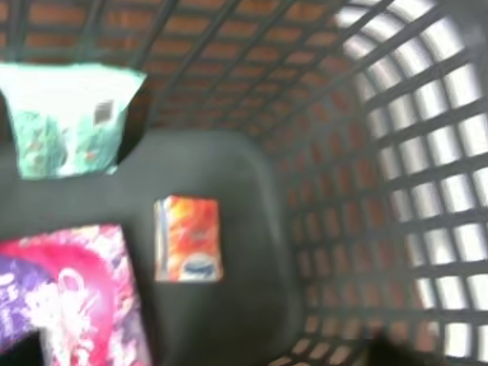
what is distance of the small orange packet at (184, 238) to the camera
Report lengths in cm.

35.5 cm.

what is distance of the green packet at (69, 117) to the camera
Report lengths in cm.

25.9 cm.

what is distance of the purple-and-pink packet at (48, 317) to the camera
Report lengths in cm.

26.3 cm.

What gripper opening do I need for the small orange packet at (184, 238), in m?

0.057 m.

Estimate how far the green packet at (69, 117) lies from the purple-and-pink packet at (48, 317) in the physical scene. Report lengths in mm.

127 mm.

